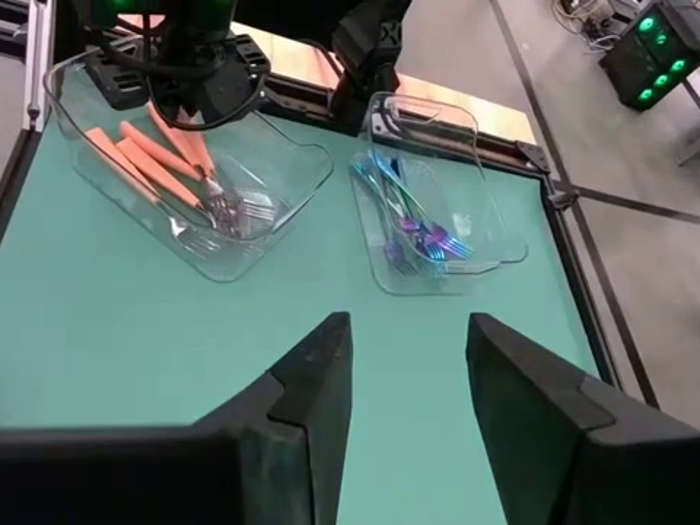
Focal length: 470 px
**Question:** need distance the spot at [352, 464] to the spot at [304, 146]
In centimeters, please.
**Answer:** 41.5 cm

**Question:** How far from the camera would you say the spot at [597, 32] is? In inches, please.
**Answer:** 135.5 in

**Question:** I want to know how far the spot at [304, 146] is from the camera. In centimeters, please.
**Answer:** 66.4 cm

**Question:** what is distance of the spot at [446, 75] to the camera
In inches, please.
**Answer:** 97.3 in

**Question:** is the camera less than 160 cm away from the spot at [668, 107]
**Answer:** No

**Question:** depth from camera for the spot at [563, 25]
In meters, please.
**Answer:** 3.409 m

